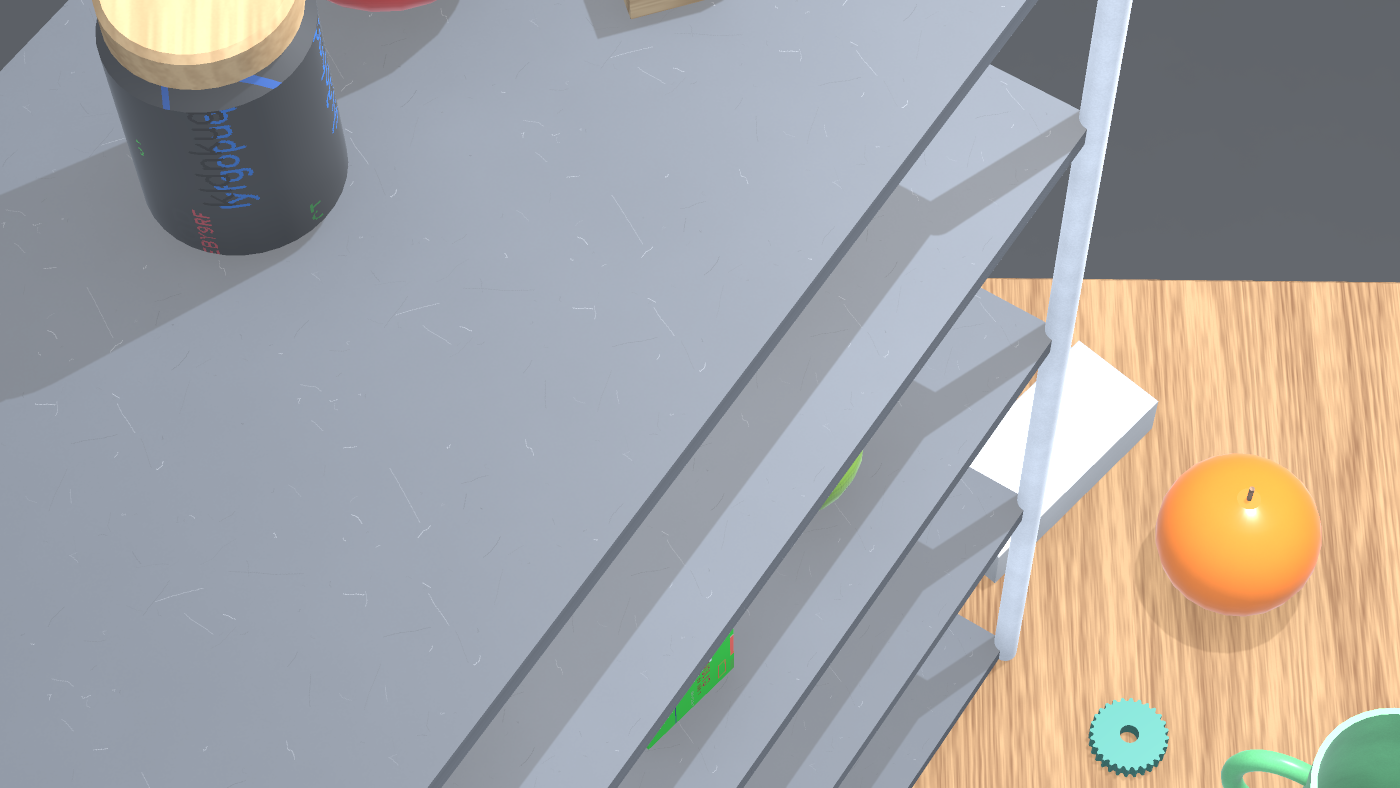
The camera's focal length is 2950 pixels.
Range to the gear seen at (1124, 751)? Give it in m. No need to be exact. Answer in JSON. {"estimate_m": 1.4}
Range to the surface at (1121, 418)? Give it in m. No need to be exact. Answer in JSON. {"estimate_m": 1.5}
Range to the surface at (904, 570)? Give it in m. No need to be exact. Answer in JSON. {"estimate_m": 1.3}
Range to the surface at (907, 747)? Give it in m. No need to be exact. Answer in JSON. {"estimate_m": 1.4}
